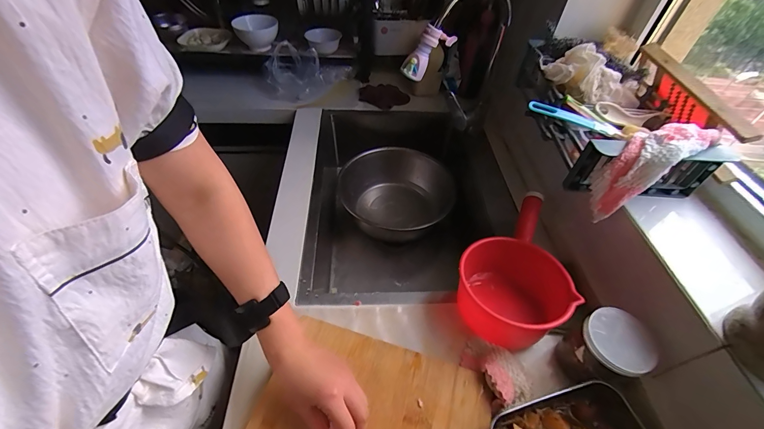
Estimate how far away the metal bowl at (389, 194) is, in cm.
96.1
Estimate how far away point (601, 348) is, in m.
0.424
